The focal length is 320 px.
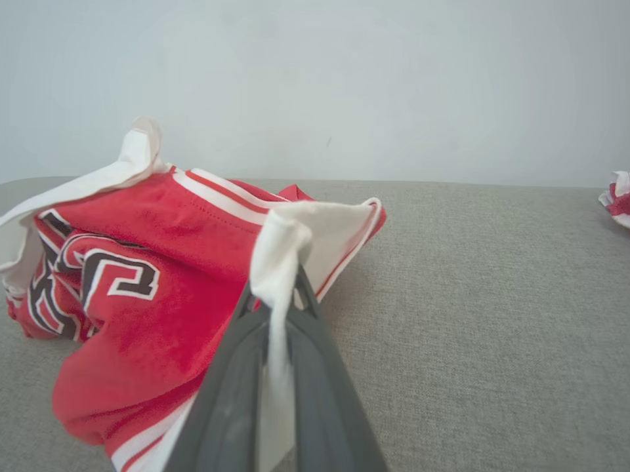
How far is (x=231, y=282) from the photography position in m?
0.157

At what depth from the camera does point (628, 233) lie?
26.6 centimetres

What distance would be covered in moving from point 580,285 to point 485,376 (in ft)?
0.352

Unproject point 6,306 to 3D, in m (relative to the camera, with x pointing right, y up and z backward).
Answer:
(-0.227, -0.051, -0.212)

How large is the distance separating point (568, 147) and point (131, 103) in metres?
0.681

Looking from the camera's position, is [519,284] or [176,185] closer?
[176,185]

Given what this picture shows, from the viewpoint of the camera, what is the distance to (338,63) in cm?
47.2

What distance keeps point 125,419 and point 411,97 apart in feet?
1.622

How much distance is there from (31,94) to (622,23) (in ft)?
2.974

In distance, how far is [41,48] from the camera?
0.530m

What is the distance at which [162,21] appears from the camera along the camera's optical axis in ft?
1.584

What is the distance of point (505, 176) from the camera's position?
0.505 meters

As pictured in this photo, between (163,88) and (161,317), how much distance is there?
51.8cm

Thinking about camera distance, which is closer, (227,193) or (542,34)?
(227,193)

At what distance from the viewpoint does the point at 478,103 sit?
1.527 feet

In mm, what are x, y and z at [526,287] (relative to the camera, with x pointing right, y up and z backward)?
(137, -34, -215)

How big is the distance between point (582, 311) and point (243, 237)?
0.670ft

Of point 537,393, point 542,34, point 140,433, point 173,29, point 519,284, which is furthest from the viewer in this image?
point 173,29

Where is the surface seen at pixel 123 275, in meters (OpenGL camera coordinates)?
(-0.084, -0.017, -0.134)

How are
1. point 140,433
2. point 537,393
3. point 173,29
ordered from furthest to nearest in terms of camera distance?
1. point 173,29
2. point 537,393
3. point 140,433

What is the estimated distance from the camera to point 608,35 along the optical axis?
401mm

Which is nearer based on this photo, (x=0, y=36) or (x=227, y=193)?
(x=227, y=193)

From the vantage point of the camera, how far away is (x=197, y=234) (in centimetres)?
15.8
